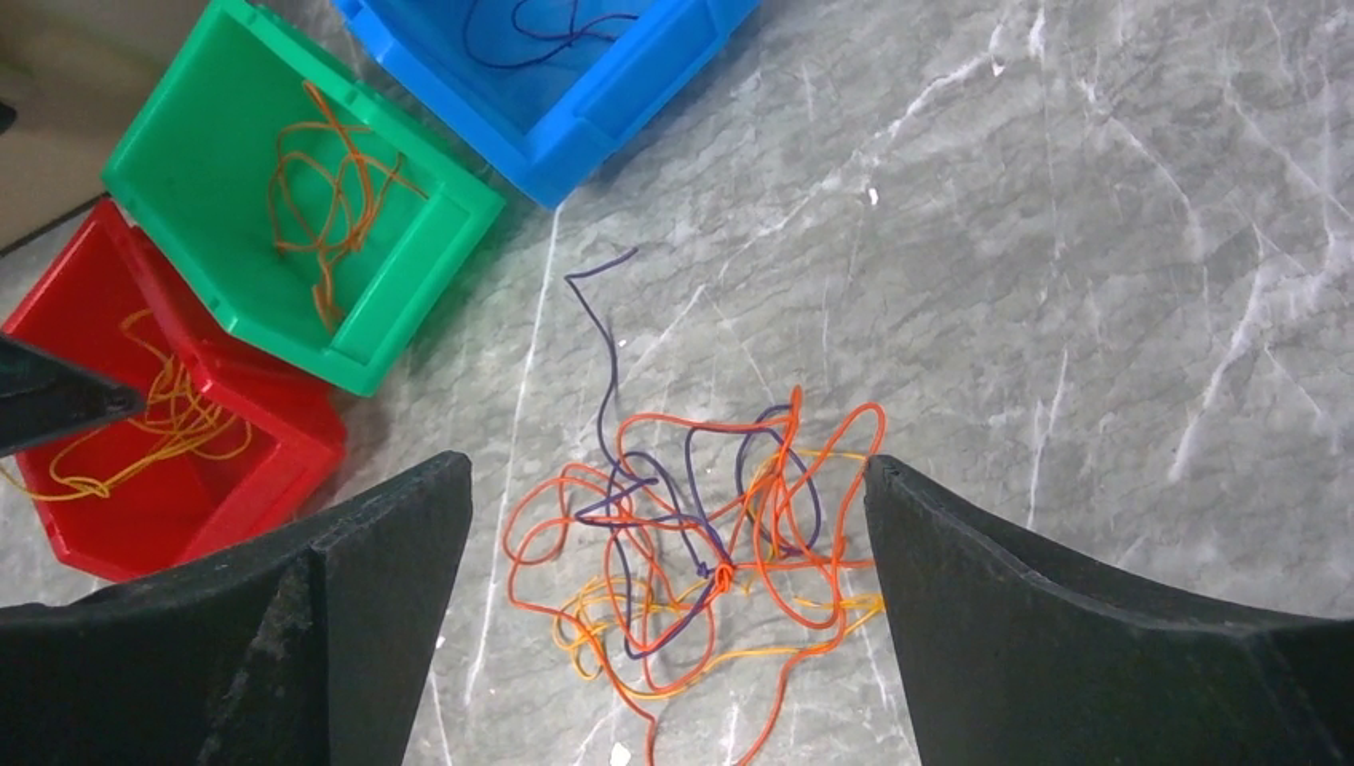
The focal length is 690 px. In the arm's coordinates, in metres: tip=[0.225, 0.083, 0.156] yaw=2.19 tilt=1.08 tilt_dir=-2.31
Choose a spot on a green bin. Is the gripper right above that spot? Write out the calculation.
Green bin: at (195, 158)
Spot straight below the gripper: (797, 483)
Error right in the image ≈ -0.318 m
Error up in the image ≈ 0.175 m
Image right, in the arm's axes = (cos(yaw), sin(yaw)) = (cos(2.19), sin(2.19)) = (-0.580, 0.814)
Image up, in the arm's axes = (-sin(yaw), cos(yaw)) = (-0.814, -0.580)
Move = error right × image right + error up × image up = -0.318 × (-0.580, 0.814) + 0.175 × (-0.814, -0.580) = (0.042, -0.360) m
Target = tip + move = (0.225, 0.083) + (0.042, -0.360) = (0.267, -0.277) m
Length of the move = √(0.042² + (-0.360)²) = 0.362 m
Lined up (within 0.02 m)? 0.362 ≥ 0.02, so no
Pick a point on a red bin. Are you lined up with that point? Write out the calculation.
Red bin: at (241, 487)
Spot straight below the gripper: (797, 483)
Error right in the image ≈ -0.268 m
Error up in the image ≈ -0.002 m
Image right, in the arm's axes = (cos(yaw), sin(yaw)) = (cos(2.19), sin(2.19)) = (-0.580, 0.814)
Image up, in the arm's axes = (-sin(yaw), cos(yaw)) = (-0.814, -0.580)
Move = error right × image right + error up × image up = -0.268 × (-0.580, 0.814) + (-0.002) × (-0.814, -0.580) = (0.157, -0.217) m
Target = tip + move = (0.225, 0.083) + (0.157, -0.217) = (0.382, -0.134) m
Length of the move = √(0.157² + (-0.217)²) = 0.268 m
Lined up (within 0.02 m)? 0.268 ≥ 0.02, so no
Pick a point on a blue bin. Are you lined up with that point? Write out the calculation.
Blue bin: at (548, 115)
Spot straight below the gripper: (797, 483)
Error right in the image ≈ -0.094 m
Error up in the image ≈ 0.153 m
Image right, in the arm's axes = (cos(yaw), sin(yaw)) = (cos(2.19), sin(2.19)) = (-0.580, 0.814)
Image up, in the arm's axes = (-sin(yaw), cos(yaw)) = (-0.814, -0.580)
Move = error right × image right + error up × image up = -0.094 × (-0.580, 0.814) + 0.153 × (-0.814, -0.580) = (-0.070, -0.165) m
Target = tip + move = (0.225, 0.083) + (-0.070, -0.165) = (0.155, -0.082) m
Length of the move = √((-0.070)² + (-0.165)²) = 0.179 m
Lined up (within 0.02 m)? 0.179 ≥ 0.02, so no
